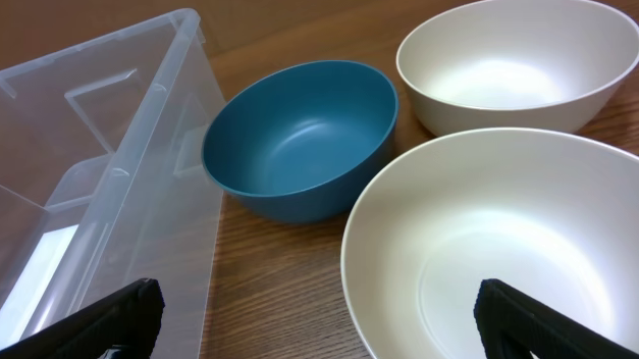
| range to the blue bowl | 34.4 cm |
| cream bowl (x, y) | (500, 261) |
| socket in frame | no |
